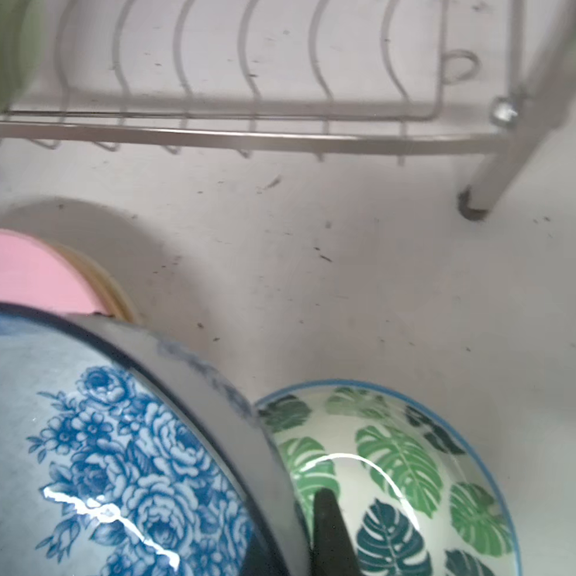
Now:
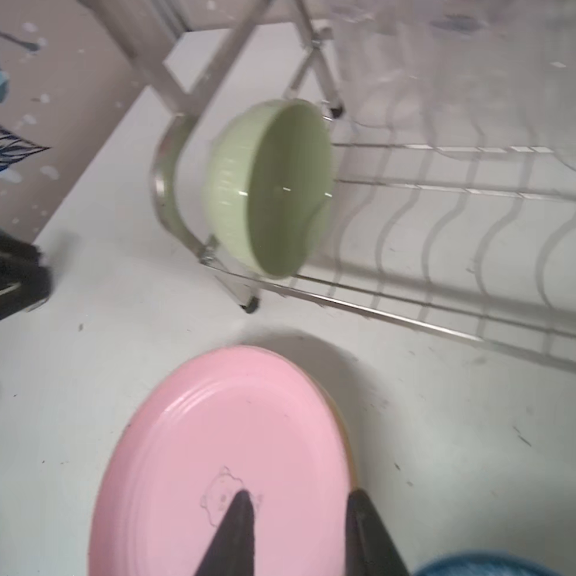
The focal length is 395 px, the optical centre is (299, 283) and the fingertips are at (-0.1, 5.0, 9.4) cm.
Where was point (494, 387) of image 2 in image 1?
[292, 209]
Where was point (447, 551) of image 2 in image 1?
[264, 394]
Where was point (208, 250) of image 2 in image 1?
out of view
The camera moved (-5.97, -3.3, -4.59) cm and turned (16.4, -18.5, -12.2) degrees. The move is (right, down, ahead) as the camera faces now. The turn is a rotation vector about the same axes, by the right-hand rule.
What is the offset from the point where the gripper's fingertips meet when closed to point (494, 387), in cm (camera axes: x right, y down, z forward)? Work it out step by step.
In image 1: (292, 209)
Lens distortion: small
Corrected for the turn = (292, 209) rotated by (-16.4, 18.5, 12.2) degrees = (427, 337)
Disparity in x = 427 - 494 = -67 px
Pixels from centre = 427 - 299 = 128 px
Depth = (focal length * move right - pixels from centre * move ahead) / disparity = (395 * (-5.97) - 128 * (-4.59)) / (-67) = (-2358.15 - (-587.52)) / (-67) = -1770.63 / (-67) = 26.4 cm
Right of the camera: about 13.0 cm
Down from the camera: about 6.5 cm
From the fingertips = (right, down, depth) - fingertips = (13.0, 6.5, 26.4) - (-0.1, 5.0, 9.4) = (13.1, 1.5, 17.0) cm
Would closing now pinch that exact spot? no
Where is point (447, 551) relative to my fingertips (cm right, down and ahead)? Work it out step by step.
In image 1: (264, 394)
Lens distortion: small
Corrected for the turn = (264, 394) rotated by (-16.4, 18.5, 12.2) degrees = (357, 536)
Disparity in x = 357 - 447 = -90 px
Pixels from centre = 357 - 299 = 58 px
Depth = (focal length * move right - pixels from centre * move ahead) / disparity = (395 * (-5.97) - 58 * (-4.59)) / (-90) = (-2358.15 - (-266.22)) / (-90) = -2091.93 / (-90) = 23.2 cm
Right of the camera: about 8.7 cm
Down from the camera: about 14.7 cm
From the fingertips = (right, down, depth) - fingertips = (8.7, 14.7, 23.2) - (-0.1, 5.0, 9.4) = (8.8, 9.7, 13.8) cm
Would closing now pinch that exact spot? no
